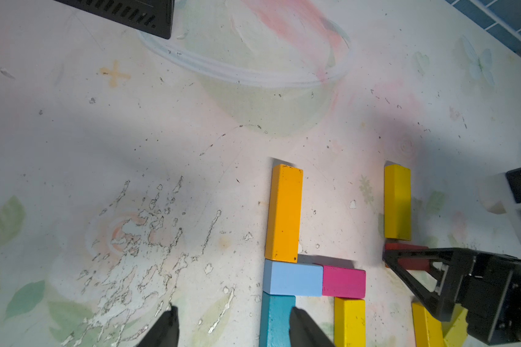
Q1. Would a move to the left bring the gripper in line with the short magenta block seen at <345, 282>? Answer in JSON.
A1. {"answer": false}

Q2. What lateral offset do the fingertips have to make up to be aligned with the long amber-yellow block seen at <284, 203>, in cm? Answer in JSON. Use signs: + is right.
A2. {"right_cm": 5}

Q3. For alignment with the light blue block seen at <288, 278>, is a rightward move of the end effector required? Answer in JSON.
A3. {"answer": true}

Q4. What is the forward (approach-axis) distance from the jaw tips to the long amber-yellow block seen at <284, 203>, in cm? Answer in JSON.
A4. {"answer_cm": 11}

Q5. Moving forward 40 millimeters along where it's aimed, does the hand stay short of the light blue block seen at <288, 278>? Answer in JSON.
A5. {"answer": true}

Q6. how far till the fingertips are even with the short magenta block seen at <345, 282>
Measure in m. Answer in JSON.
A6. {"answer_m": 0.09}

